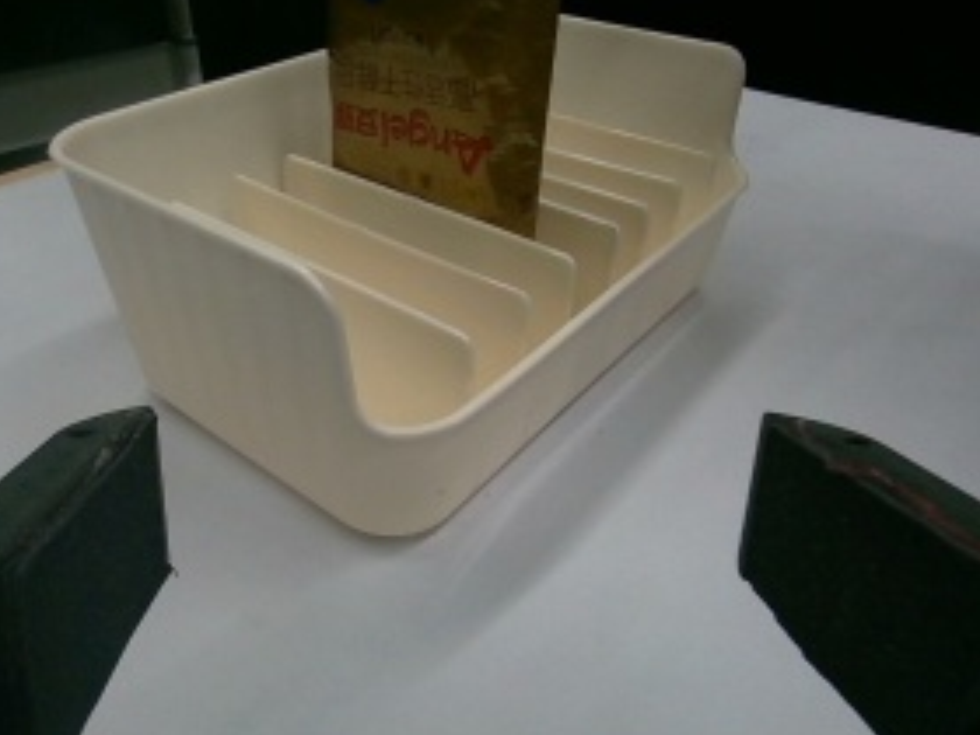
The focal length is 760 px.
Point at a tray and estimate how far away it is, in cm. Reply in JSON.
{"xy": [236, 320], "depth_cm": 20.1}
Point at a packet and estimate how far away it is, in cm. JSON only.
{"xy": [446, 96], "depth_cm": 25.9}
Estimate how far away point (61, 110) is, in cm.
157.8
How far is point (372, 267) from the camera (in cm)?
26.6
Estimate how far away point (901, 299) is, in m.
0.331
